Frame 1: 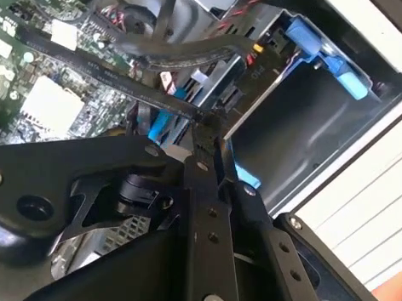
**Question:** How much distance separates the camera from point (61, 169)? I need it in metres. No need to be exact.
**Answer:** 0.08 m

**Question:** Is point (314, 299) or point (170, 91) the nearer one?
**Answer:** point (314, 299)

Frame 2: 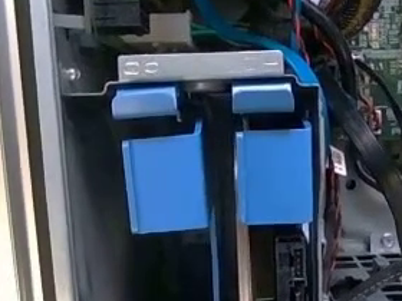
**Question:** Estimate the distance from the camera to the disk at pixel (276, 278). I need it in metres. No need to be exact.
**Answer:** 0.16 m

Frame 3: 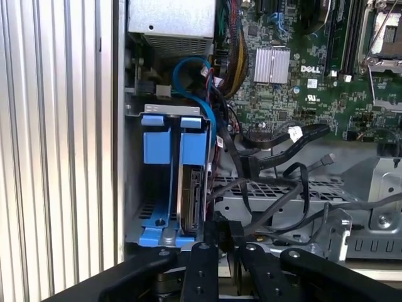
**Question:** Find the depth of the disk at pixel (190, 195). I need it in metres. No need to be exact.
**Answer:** 0.22 m

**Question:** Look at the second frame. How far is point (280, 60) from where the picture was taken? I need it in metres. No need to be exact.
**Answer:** 0.15 m

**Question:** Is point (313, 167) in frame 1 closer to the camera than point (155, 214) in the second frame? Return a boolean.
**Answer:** false

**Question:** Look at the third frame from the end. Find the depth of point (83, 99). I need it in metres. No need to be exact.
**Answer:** 0.31 m

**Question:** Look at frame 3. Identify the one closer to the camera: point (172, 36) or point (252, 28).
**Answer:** point (172, 36)

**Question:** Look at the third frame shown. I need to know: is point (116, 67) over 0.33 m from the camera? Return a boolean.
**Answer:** false

